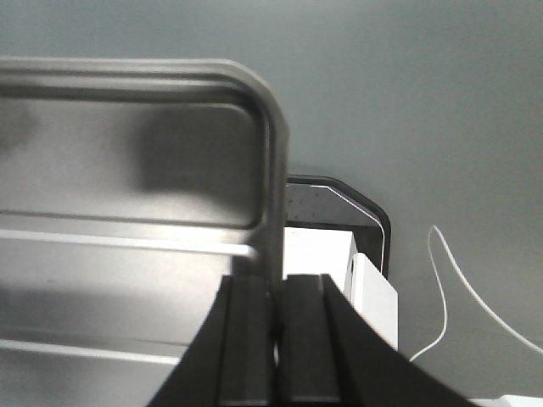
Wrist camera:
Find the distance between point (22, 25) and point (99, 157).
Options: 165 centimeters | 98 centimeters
165 centimeters
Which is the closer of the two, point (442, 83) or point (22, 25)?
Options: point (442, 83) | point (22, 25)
point (442, 83)
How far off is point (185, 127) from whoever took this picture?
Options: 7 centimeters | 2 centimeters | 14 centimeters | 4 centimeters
14 centimeters
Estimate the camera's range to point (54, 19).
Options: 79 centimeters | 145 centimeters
145 centimeters
